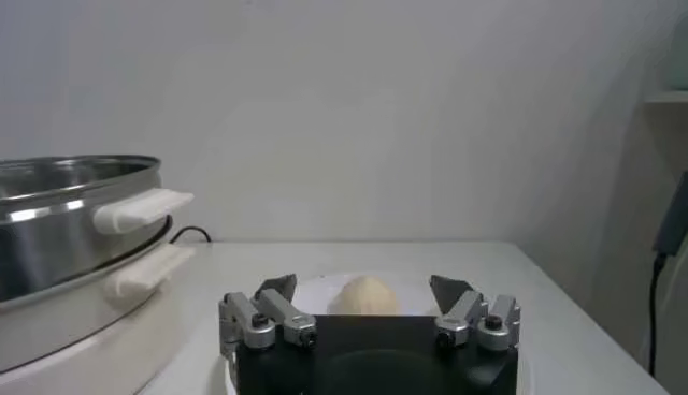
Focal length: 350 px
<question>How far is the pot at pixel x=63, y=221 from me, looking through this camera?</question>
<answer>26.1 centimeters</answer>
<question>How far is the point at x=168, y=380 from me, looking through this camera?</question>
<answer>37.1 centimeters</answer>
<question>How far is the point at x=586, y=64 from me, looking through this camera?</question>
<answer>62.1 centimeters</answer>
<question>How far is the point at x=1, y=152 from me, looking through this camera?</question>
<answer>72.0 centimeters</answer>
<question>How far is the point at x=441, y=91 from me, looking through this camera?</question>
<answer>64.6 centimeters</answer>
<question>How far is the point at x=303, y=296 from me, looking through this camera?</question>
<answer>50.4 centimeters</answer>
